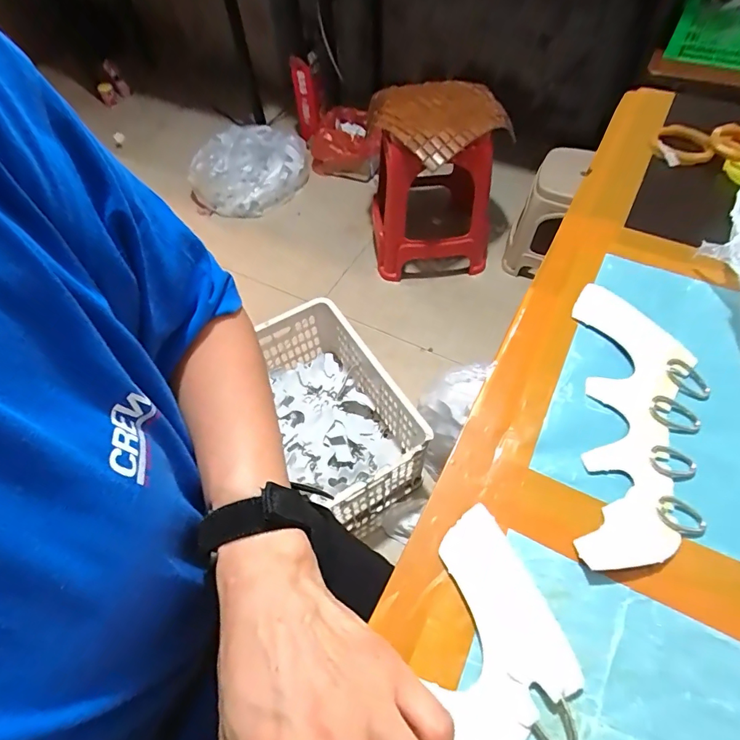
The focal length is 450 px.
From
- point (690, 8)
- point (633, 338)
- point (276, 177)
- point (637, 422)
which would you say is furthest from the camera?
point (276, 177)

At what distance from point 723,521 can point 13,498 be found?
0.357 meters

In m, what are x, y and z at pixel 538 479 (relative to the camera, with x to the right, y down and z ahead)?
(0.108, 0.070, 0.286)

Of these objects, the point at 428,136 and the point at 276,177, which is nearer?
the point at 428,136

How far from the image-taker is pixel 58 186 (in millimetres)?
183

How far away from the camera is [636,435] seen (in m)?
0.296

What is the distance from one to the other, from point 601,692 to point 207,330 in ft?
0.999

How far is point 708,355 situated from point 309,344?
2.997 ft

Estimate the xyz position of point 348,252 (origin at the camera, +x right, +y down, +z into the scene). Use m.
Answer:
(-0.076, -0.411, 1.557)

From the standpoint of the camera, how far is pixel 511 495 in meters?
0.280

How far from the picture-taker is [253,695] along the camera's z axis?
7.66 inches

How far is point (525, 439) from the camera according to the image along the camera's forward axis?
0.302 meters

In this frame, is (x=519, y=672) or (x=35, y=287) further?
(x=519, y=672)

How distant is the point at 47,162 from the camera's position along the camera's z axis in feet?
0.588

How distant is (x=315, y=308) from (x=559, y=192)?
689mm

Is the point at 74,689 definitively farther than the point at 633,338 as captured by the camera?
No

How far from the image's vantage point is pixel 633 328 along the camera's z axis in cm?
33.9

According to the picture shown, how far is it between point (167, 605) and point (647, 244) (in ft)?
1.499

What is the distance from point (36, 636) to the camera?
0.165 meters

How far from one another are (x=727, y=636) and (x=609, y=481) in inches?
3.63

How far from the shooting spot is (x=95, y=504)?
183 mm

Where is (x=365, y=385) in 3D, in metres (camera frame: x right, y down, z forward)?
(-0.011, 0.038, 1.089)

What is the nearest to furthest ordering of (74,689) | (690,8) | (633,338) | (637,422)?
(74,689) → (637,422) → (633,338) → (690,8)
